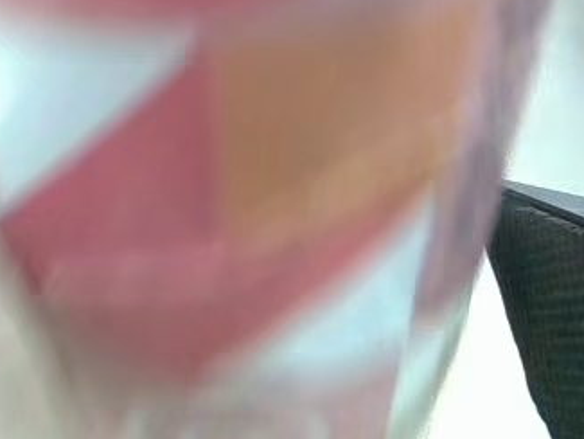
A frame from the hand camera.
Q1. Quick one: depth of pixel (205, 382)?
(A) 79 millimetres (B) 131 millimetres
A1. A

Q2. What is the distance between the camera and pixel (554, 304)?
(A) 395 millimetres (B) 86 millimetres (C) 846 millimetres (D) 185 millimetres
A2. B

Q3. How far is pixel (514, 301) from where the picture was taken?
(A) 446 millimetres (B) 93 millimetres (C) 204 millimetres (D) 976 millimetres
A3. B

